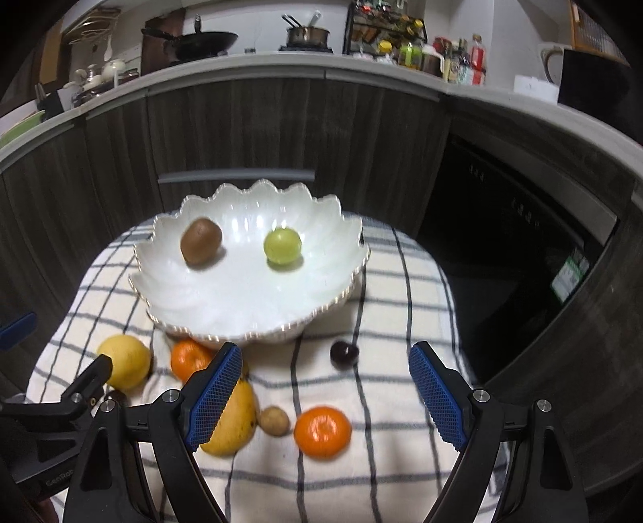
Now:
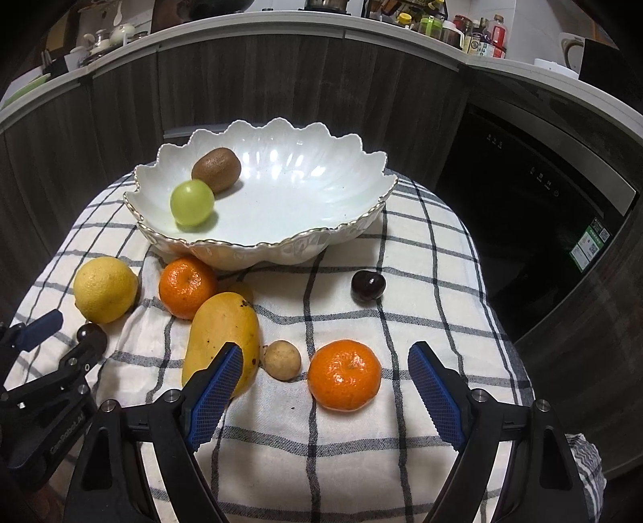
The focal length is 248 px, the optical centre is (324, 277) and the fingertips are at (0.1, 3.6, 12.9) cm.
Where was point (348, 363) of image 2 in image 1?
[323, 424]
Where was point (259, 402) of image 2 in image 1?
[257, 452]
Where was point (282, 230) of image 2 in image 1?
[270, 303]
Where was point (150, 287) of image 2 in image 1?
[161, 358]
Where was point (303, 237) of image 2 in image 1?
[283, 329]
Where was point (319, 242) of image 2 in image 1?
[297, 329]
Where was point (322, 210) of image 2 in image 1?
[305, 280]
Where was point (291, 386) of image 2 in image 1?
[282, 439]
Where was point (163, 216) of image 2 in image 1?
[165, 292]
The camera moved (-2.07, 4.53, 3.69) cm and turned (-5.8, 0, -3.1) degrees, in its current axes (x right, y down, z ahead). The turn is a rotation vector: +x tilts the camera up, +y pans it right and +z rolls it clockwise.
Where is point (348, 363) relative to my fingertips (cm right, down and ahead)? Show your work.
Same point in image 1: (323, 424)
Lens distortion: too large to triangulate
Estimated depth ≈ 13.8 cm
Right of the camera ≈ 1.4 cm
Down from the camera ≈ 5.0 cm
From the fingertips = (right, down, depth) − fingertips = (1.4, 5.0, 13.8) − (0.1, 3.6, 12.9) = (1.3, 1.4, 0.9) cm
Would the fingertips close on that exact spot? maybe
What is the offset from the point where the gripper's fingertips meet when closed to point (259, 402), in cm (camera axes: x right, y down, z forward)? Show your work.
Same point in image 1: (257, 452)
Lens distortion: too large to triangulate
Estimated depth ≈ 13.8 cm
Right of the camera ≈ -4.1 cm
Down from the camera ≈ 7.8 cm
From the fingertips = (right, down, depth) − fingertips = (-4.1, 7.8, 13.8) − (0.1, 3.6, 12.9) = (-4.2, 4.2, 0.9) cm
Would the fingertips close on that exact spot? no
